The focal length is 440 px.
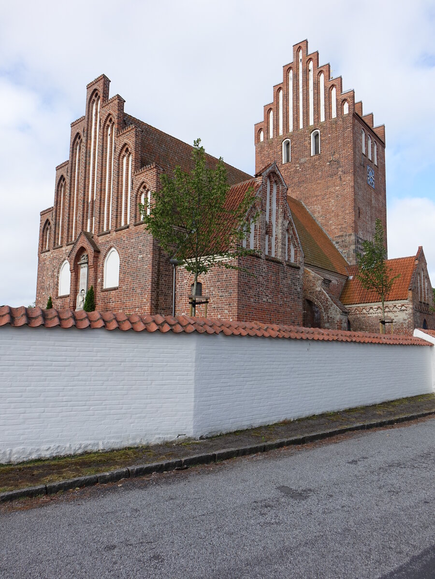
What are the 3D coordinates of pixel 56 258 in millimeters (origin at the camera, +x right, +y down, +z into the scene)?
(-7162, -1389, 19562)

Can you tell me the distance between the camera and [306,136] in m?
29.4

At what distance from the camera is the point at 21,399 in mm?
5988

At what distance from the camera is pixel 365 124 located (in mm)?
29781

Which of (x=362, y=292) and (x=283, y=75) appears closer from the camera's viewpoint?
(x=362, y=292)

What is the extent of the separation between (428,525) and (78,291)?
16034 millimetres

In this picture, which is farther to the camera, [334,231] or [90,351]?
[334,231]

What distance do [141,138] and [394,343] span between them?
11.7 m

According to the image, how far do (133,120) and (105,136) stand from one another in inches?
53.5

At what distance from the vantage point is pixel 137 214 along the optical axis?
1612cm

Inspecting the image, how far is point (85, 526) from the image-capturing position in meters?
4.07

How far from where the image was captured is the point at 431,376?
15.6 meters

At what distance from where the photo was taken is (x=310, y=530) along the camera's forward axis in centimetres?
397

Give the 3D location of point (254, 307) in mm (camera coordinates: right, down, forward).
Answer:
(1230, 579, 14414)

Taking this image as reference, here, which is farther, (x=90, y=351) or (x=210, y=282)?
(x=210, y=282)

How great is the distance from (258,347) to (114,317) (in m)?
3.04

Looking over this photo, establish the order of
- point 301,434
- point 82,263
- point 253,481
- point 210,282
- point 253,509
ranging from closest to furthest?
1. point 253,509
2. point 253,481
3. point 301,434
4. point 210,282
5. point 82,263

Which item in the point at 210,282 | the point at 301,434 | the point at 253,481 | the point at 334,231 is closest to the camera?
the point at 253,481

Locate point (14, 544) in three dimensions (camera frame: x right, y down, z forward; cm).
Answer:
(-173, 217, 374)

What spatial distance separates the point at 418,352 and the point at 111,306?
1103cm

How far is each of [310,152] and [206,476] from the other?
2692cm

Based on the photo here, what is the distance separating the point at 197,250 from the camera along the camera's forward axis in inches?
435

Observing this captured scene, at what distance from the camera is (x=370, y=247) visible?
21047 millimetres
